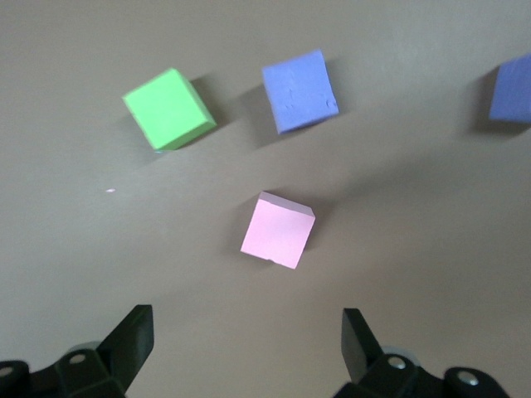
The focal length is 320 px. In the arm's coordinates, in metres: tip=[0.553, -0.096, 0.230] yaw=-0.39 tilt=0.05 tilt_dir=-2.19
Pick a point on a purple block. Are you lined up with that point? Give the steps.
Purple block: pixel (297, 83)
Spot straight below the gripper: (260, 239)
Gap right in the picture ≈ 0.039 m
Gap up in the picture ≈ 0.155 m
Picture right, in the arm's axes = (cos(yaw), sin(yaw)) = (cos(-0.39), sin(-0.39)) = (0.925, -0.380)
Picture up, in the arm's axes = (-sin(yaw), cos(yaw)) = (0.380, 0.925)
Move = gap right · picture right + gap up · picture up = 0.039 · (0.925, -0.380) + 0.155 · (0.380, 0.925) = (0.095, 0.129) m
Target = tip + move = (0.553, -0.096) + (0.095, 0.129) = (0.648, 0.033) m
Distance to move = √(0.095² + 0.129²) = 0.160 m
Lined up (within 0.02 m)? 0.160 ≥ 0.02, so no
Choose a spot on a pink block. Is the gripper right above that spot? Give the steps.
Pink block: pixel (280, 224)
Spot straight below the gripper: (260, 239)
Gap right in the picture ≈ 0.022 m
Gap up in the picture ≈ 0.015 m
Picture right, in the arm's axes = (cos(yaw), sin(yaw)) = (cos(-0.39), sin(-0.39)) = (0.925, -0.380)
Picture up, in the arm's axes = (-sin(yaw), cos(yaw)) = (0.380, 0.925)
Move = gap right · picture right + gap up · picture up = 0.022 · (0.925, -0.380) + 0.015 · (0.380, 0.925) = (0.026, 0.006) m
Target = tip + move = (0.553, -0.096) + (0.026, 0.006) = (0.579, -0.090) m
Distance to move = √(0.026² + 0.006²) = 0.027 m
Lined up (within 0.02 m)? 0.027 ≥ 0.02, so no
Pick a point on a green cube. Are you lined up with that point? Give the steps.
Green cube: pixel (167, 107)
Spot straight below the gripper: (260, 239)
Gap right in the picture ≈ -0.087 m
Gap up in the picture ≈ 0.135 m
Picture right, in the arm's axes = (cos(yaw), sin(yaw)) = (cos(-0.39), sin(-0.39)) = (0.925, -0.380)
Picture up, in the arm's axes = (-sin(yaw), cos(yaw)) = (0.380, 0.925)
Move = gap right · picture right + gap up · picture up = -0.087 · (0.925, -0.380) + 0.135 · (0.380, 0.925) = (-0.029, 0.158) m
Target = tip + move = (0.553, -0.096) + (-0.029, 0.158) = (0.524, 0.062) m
Distance to move = √((-0.029)² + 0.158²) = 0.161 m
Lined up (within 0.02 m)? 0.161 ≥ 0.02, so no
